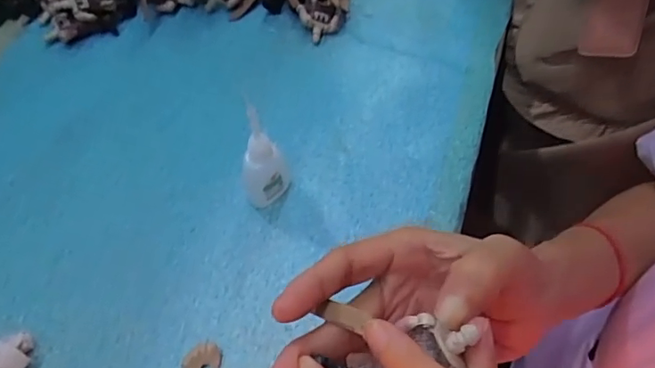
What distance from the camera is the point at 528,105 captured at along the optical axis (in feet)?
1.695

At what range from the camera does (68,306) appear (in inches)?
14.18

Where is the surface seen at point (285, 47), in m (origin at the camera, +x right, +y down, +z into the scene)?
(-0.038, -0.124, 0.485)

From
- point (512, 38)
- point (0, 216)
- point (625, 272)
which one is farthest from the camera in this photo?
point (512, 38)

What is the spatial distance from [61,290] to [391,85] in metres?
0.295

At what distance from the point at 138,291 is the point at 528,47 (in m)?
0.386

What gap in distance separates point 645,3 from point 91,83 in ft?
1.453

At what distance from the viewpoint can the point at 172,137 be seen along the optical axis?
0.429 meters

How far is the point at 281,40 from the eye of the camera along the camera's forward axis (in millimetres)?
489

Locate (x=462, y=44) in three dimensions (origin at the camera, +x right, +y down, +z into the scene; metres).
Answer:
(0.125, -0.128, 0.484)

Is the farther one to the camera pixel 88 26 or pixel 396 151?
pixel 88 26

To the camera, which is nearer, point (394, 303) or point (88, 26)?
point (394, 303)

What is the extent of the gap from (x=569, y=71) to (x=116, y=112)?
0.387 metres

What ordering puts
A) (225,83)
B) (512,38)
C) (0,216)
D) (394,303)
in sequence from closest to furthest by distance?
(394,303)
(0,216)
(225,83)
(512,38)

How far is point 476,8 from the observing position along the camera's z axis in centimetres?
51.1

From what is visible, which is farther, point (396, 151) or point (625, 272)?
point (396, 151)

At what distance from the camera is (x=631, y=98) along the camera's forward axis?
41.9cm

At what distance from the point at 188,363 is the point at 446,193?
0.711ft

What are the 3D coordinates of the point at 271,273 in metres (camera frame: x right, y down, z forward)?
(-0.039, 0.063, 0.370)

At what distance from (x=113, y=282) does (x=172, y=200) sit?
0.070 metres

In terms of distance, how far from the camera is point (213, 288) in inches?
14.37

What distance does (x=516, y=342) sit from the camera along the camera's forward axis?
0.244m

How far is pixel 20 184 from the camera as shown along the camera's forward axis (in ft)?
1.355
